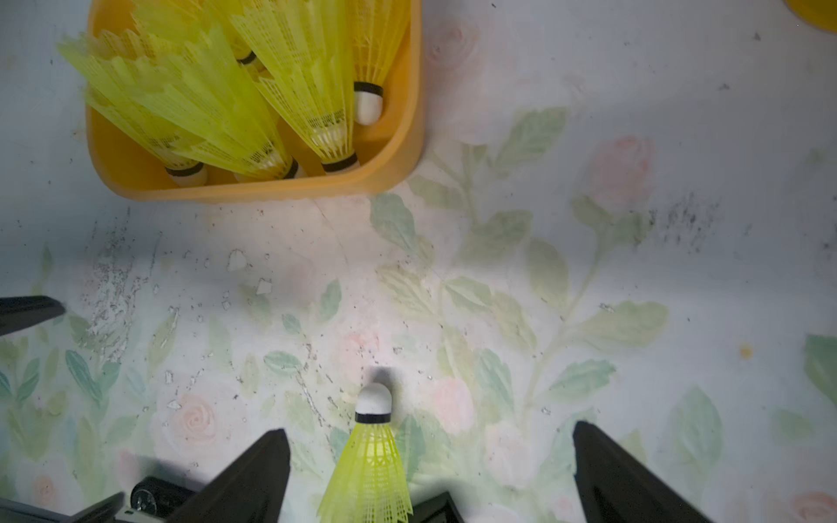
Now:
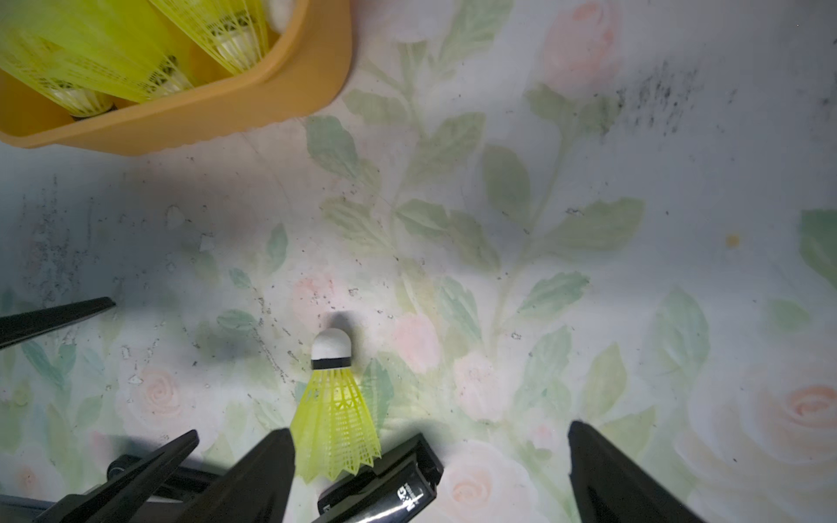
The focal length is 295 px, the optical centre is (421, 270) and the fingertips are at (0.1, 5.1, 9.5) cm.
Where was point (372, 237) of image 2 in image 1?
[420, 303]
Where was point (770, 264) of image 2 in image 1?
[777, 376]
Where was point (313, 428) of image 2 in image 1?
[357, 482]
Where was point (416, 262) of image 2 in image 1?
[459, 331]
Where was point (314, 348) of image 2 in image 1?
[360, 402]
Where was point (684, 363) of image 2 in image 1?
[699, 456]
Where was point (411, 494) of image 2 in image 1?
out of view
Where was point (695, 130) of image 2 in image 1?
[715, 253]
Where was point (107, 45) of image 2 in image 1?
[228, 134]
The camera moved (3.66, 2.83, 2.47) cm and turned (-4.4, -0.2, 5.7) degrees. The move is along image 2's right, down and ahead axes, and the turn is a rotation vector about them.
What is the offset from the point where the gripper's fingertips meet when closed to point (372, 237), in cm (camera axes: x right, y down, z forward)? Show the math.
In image 1: (420, 303)
Lens distortion: small
Corrected for the turn = (420, 303) rotated by (4.4, 0.2, -5.7) degrees = (423, 280)
Disparity in x = 423 - 372 = 51 px
Pixels from centre = 423 - 421 = 2 px
Depth = (focal length * move right - pixels from centre * move ahead) / disparity = (295 * 3.66 - 2 * 2.47) / 51 = (1079.7 - 4.94) / 51 = 1074.76 / 51 = 21.1 cm
Right of the camera: about -3.5 cm
Down from the camera: about -2.2 cm
From the fingertips = (right, down, depth) - fingertips = (-3.5, -2.2, 21.1) - (0.1, 5.1, 9.5) = (-3.6, -7.3, 11.6) cm
If I closed now, would that point be between the fingertips? no
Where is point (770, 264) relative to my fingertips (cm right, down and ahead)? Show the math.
In image 1: (777, 376)
Lens distortion: small, but non-square pixels can throw off triangulation
Depth: about 15.9 cm
Right of the camera = (x - centre x) * depth / focal length = (770 - 421) * 15.9 / 295 = 18.8 cm
Down from the camera = (y - centre y) * depth / focal length = (264 - 270) * 15.9 / 295 = -0.3 cm
From the fingertips = (right, down, depth) - fingertips = (18.8, -0.3, 15.9) - (0.1, 5.1, 9.5) = (18.7, -5.4, 6.4) cm
If I closed now, would that point be between the fingertips? no
